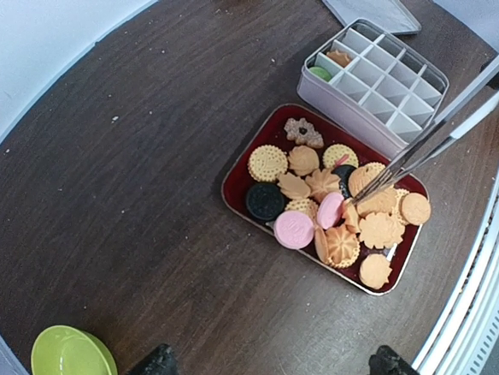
[request] Compare the lime green bowl at 73,368 and the tan cookie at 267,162: which one is farther from the gripper's fingertips?
A) the tan cookie
B) the lime green bowl
[reply] B
[request] Would the gripper's fingertips stop short of the dark red tray at 272,133 on a forward move of 0.65 metres?
A) No
B) Yes
[reply] A
[request] Down or up in the image: which way moves the gripper away from the dark red tray at 272,133?
A) down
B) up
[reply] A
[request] Which way must the lime green bowl at 73,368 move to reach the dark red tray at 272,133, left or right?
A) right
B) left
[reply] A
